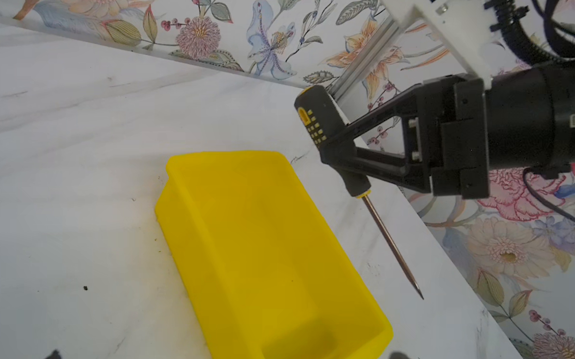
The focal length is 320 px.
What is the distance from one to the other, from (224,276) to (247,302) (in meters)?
0.097

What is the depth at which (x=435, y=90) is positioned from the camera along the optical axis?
216 millimetres

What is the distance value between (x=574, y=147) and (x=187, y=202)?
25.6 centimetres

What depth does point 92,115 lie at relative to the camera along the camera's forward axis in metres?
0.364

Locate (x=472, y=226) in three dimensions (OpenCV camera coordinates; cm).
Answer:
(37.2, 9.5, 75.0)

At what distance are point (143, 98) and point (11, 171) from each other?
0.208 meters

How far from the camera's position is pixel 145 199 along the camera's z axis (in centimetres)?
34.1

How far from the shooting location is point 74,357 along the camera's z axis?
21.8 cm

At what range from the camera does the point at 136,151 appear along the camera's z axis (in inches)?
14.68

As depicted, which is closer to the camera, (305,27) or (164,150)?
(164,150)

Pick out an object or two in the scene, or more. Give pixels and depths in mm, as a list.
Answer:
- screwdriver (357, 189): 268 mm
- bin (198, 268): 281 mm

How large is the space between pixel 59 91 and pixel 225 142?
9.08 inches

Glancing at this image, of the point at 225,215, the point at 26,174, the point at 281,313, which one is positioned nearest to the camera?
the point at 26,174

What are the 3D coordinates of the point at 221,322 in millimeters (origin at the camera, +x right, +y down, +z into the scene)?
(-57, 114, 263)

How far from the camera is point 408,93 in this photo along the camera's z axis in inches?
8.88

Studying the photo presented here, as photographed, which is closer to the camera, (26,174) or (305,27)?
(26,174)

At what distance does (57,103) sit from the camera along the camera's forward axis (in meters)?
0.342

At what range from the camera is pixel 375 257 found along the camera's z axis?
55.1 cm
